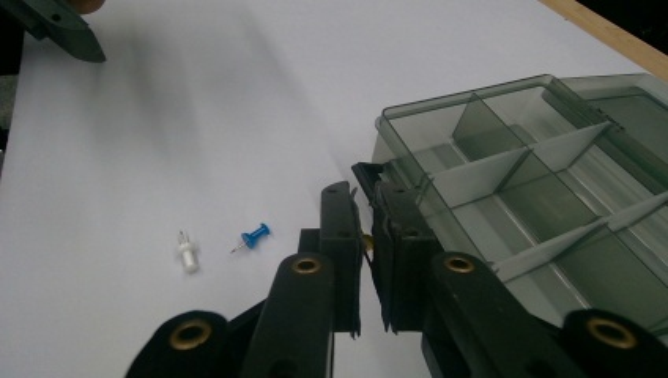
[request] Is pixel (202,128) in front of pixel (196,54), as seen from the camera? (Y/N)
[reply] Y
[request] Find the depth of pixel (454,114). Use millimetres. Digits only.
[reply] 212
[request] i need the depth for pixel (85,296)
Use millimetres. Digits only.
[reply] 157
[request] Depth reading at pixel (274,260), in millimetres? Digits only.
[reply] 175
[request] how far apart pixel (445,133) and pixel (196,54)
Use millimetres. Digits only.
[reply] 204
[request] How far are pixel (423,33) and pixel (454,114) from each other, in millimetres? Digits only.
[reply] 150
[request] What's the camera depth reading for pixel (423,33), in millimetres? Digits only.
[reply] 323
[request] How much distance separates the camera from pixel (445,133), in millimetres? Digits only.
[reply] 224
